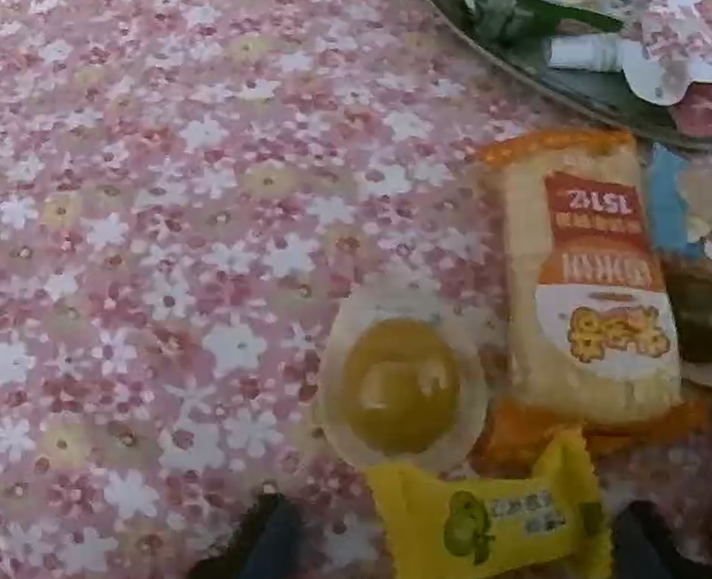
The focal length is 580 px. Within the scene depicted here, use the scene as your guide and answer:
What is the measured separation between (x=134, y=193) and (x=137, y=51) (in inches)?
2.81

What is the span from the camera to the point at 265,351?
132 mm

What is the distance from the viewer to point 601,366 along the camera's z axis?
114mm

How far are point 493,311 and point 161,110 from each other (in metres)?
0.121

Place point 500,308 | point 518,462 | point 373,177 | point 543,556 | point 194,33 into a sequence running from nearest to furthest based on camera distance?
1. point 543,556
2. point 518,462
3. point 500,308
4. point 373,177
5. point 194,33

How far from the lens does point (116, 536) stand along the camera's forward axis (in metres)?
0.107

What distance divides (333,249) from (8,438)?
0.309ft

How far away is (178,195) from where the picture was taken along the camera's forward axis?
0.154 m

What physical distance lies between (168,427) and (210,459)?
0.012 metres

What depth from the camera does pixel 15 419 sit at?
11.9 centimetres

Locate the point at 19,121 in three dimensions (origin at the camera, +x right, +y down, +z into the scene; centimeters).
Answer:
(-11.8, -6.0, 17.1)

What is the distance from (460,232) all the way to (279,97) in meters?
0.074

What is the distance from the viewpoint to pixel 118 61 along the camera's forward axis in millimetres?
186

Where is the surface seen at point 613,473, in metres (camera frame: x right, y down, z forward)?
(0.059, 0.042, 0.119)

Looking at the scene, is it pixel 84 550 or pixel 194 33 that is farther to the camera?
pixel 194 33

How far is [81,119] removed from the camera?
17.1cm

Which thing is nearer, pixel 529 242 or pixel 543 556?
pixel 543 556

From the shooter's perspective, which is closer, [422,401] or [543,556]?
[543,556]

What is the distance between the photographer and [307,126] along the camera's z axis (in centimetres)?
17.0

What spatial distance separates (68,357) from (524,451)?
0.357 feet

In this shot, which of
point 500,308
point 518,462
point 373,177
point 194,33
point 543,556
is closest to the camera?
point 543,556

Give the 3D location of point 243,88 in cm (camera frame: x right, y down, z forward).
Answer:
(-3.8, -6.5, 17.8)

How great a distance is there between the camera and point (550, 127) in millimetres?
180
